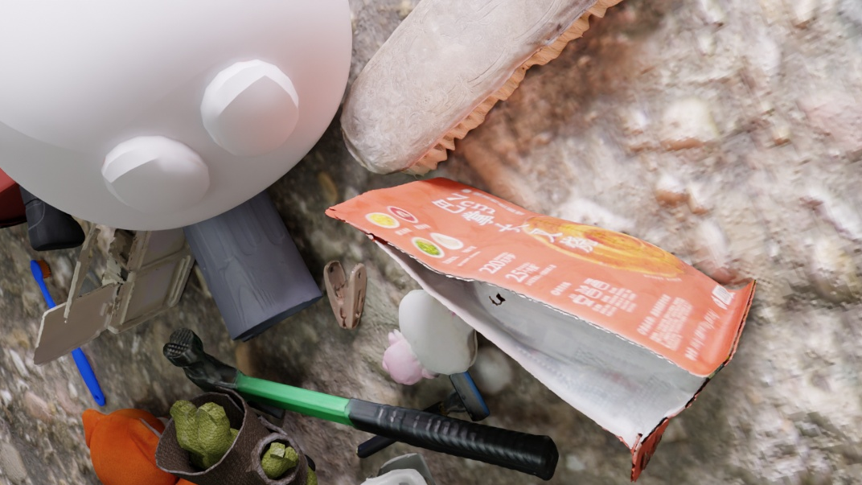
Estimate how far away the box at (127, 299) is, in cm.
63.2
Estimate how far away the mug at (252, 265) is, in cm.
63.6
